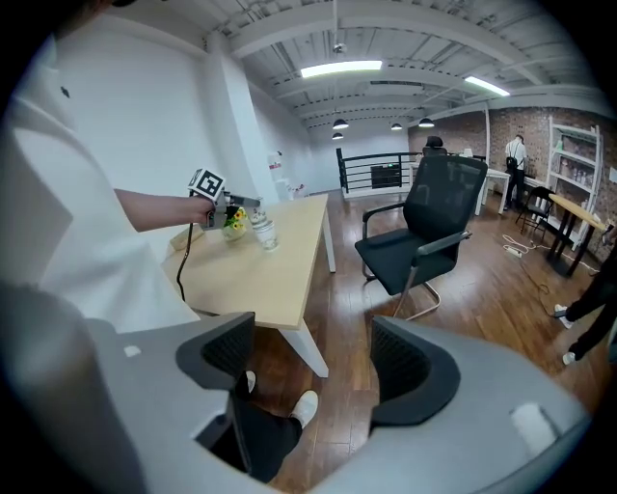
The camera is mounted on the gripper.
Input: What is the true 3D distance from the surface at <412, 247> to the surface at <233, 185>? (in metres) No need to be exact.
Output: Roughly 1.74 m
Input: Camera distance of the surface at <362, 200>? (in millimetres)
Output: Roughly 3124 mm
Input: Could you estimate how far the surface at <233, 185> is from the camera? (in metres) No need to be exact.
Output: Roughly 1.43 m
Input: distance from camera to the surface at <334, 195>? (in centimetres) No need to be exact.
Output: Roughly 403 cm
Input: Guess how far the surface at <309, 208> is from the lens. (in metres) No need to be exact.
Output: Roughly 0.84 m
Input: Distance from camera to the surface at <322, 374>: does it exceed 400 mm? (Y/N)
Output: Y
